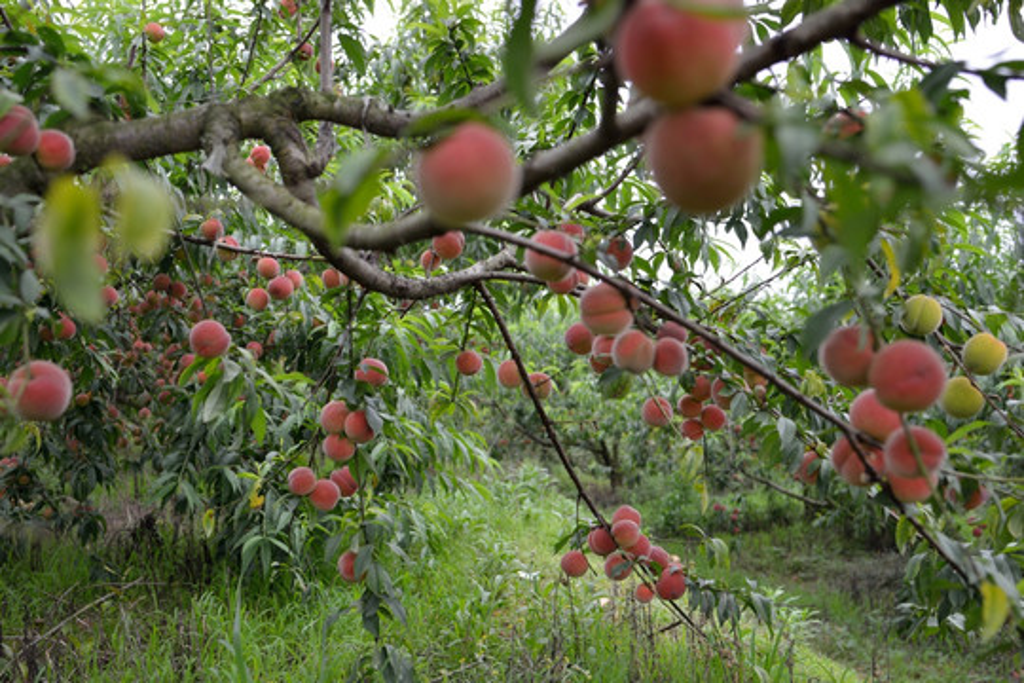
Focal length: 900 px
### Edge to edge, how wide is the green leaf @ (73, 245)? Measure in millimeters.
about 34 mm

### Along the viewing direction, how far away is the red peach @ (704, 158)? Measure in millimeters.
about 522 mm

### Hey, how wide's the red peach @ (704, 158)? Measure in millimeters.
about 68 mm

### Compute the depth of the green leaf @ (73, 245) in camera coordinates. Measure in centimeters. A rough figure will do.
about 49 cm

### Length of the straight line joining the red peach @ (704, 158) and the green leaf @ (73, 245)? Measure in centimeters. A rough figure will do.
about 36 cm

